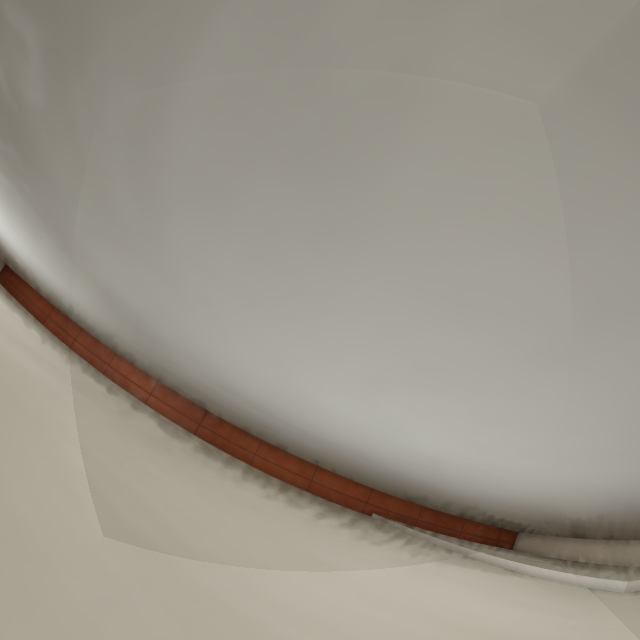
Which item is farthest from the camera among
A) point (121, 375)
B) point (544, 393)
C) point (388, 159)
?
point (121, 375)

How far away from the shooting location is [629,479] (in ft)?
0.59

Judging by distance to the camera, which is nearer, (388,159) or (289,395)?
(388,159)

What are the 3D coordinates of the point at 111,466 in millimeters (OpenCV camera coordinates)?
(-143, 101, 172)

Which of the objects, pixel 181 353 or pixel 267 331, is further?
pixel 181 353

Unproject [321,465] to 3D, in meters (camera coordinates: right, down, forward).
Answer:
(0.007, 0.633, 1.296)

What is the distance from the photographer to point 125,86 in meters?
0.08

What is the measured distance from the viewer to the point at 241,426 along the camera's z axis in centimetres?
127.3

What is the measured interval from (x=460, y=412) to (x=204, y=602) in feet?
0.62

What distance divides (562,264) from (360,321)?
99 mm

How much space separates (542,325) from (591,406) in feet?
0.27

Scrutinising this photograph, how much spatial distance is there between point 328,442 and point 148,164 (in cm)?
54.8

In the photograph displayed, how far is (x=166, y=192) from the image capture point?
0.437 ft

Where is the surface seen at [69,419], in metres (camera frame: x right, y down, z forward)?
(-0.211, 0.084, 0.203)

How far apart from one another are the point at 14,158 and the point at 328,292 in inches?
12.04

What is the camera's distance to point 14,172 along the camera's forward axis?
18.8 centimetres

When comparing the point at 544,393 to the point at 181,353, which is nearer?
the point at 544,393

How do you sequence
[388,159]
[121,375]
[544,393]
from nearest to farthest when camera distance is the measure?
[388,159]
[544,393]
[121,375]

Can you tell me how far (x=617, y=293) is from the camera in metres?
0.07

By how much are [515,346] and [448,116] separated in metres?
0.10

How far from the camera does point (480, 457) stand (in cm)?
27.8

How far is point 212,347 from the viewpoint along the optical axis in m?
0.33

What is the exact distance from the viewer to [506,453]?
239 millimetres
